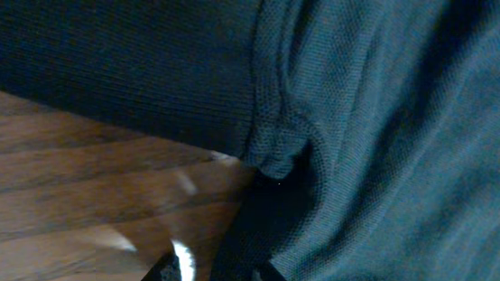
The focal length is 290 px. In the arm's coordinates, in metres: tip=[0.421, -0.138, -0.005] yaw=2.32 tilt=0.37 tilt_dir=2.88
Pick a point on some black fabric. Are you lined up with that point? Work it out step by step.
Black fabric: at (338, 89)
Going straight down, the gripper lands at: (205, 256)
Offset right in the picture ≈ 0.043 m
Offset up in the picture ≈ 0.056 m
Picture right, in the arm's axes = (cos(yaw), sin(yaw)) = (cos(2.32), sin(2.32)) = (-0.681, 0.732)
Picture up, in the arm's axes = (-sin(yaw), cos(yaw)) = (-0.732, -0.681)
Move = offset right · picture right + offset up · picture up = 0.043 · (-0.681, 0.732) + 0.056 · (-0.732, -0.681) = (-0.070, -0.007) m
Goal = tip + move = (0.421, -0.138) + (-0.070, -0.007) = (0.351, -0.145) m
Distance to move = √((-0.070)² + (-0.007)²) = 0.070 m
Lined up (within 0.02 m)? 0.070 ≥ 0.02, so no
